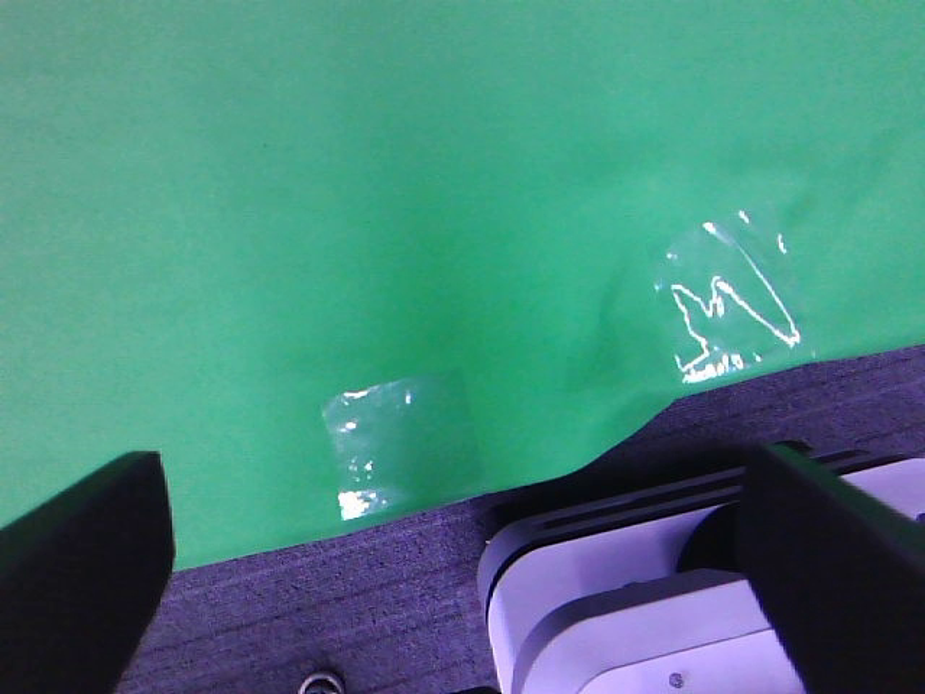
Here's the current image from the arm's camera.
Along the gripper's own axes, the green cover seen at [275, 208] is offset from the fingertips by 2.8 in to the left, 0.4 in up and 7.2 in forward.
